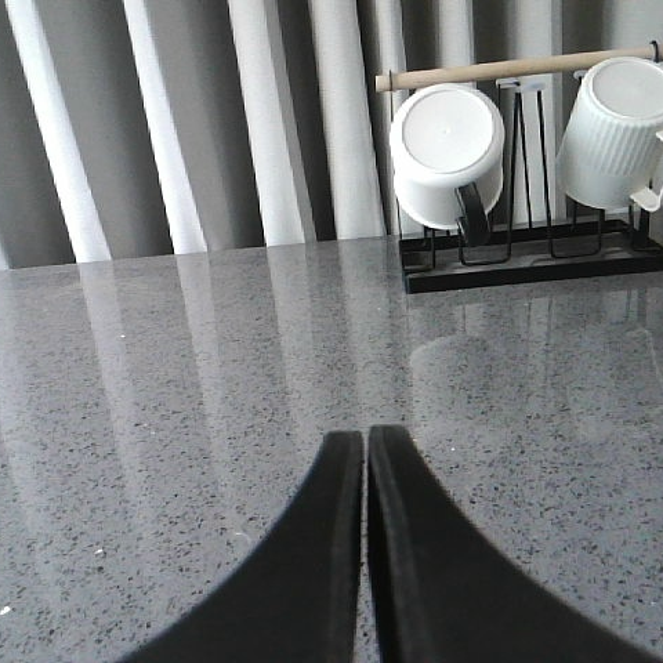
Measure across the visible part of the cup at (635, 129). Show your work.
Actual span: about 11.4 cm
Edge pixels: (608, 209), (657, 66)
Apparent span = sqrt((657 - 608)^2 + (209 - 66)^2) = 151 px
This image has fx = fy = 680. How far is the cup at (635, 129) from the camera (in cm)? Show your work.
Depth = focal length * actual span / apparent span = 680 * 11.4 / 151 = 51.3 cm
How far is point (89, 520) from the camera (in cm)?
32.2
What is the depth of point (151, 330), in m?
0.55
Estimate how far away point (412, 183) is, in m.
0.52
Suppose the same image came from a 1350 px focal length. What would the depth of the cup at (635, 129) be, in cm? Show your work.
Depth = focal length * actual span / apparent span = 1350 * 11.4 / 151 = 101.9 cm
